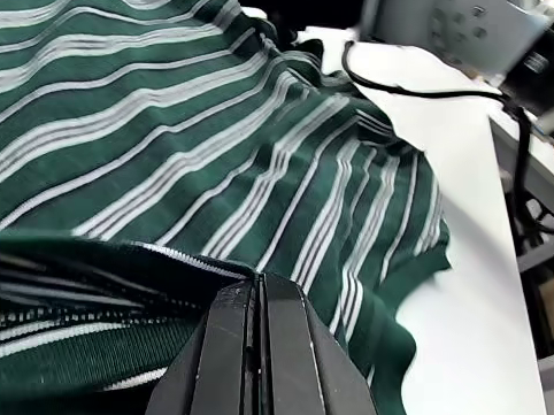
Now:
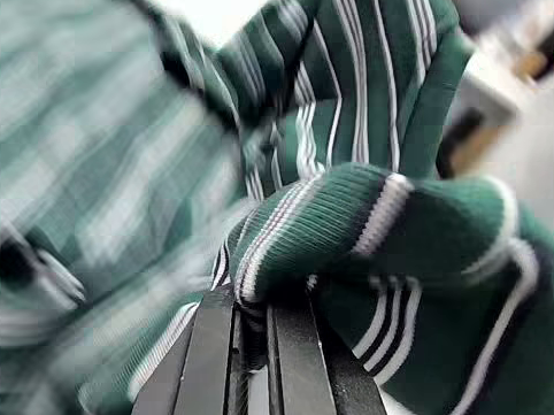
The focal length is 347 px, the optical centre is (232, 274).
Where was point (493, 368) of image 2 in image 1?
moved
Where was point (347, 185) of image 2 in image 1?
moved
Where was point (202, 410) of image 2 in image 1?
on the gripper
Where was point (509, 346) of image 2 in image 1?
moved
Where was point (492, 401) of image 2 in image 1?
moved
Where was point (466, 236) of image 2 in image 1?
moved
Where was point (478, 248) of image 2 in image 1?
moved
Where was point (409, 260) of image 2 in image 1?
moved
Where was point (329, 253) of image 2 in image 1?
moved
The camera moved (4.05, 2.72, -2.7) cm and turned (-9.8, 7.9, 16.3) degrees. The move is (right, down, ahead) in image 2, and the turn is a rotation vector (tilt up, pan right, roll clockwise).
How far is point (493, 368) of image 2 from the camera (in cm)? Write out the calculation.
In image 1: it moved, so can't triangulate
Depth ≈ 7.5 cm
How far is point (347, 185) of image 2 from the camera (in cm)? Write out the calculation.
In image 1: it moved, so can't triangulate
Depth ≈ 6.8 cm
